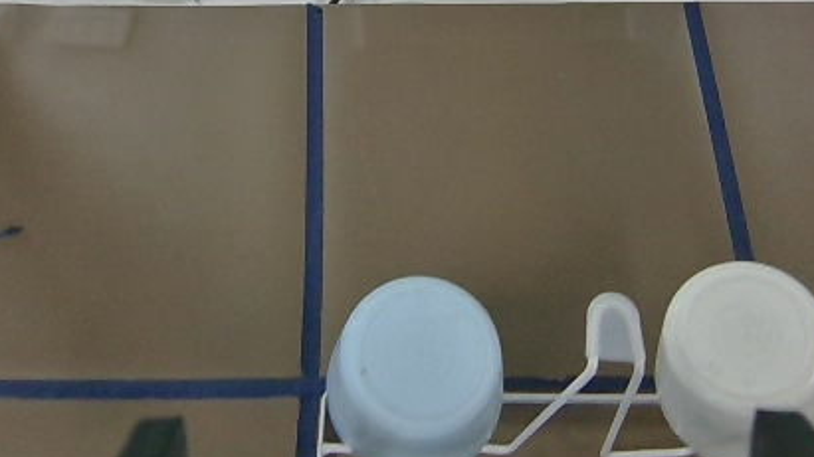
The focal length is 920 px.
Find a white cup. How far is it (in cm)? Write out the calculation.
Position in the image: (416, 361)
Edge pixels: (327, 377), (502, 377)
Size in pixels = 502 - 327 = 175 px
Actual size ≈ 6.2 cm
Depth = focal length · actual size / size in pixels = 920 · 6.2 / 175 = 32.6 cm
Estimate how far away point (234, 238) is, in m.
0.51
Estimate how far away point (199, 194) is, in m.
0.52
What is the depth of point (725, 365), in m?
0.33
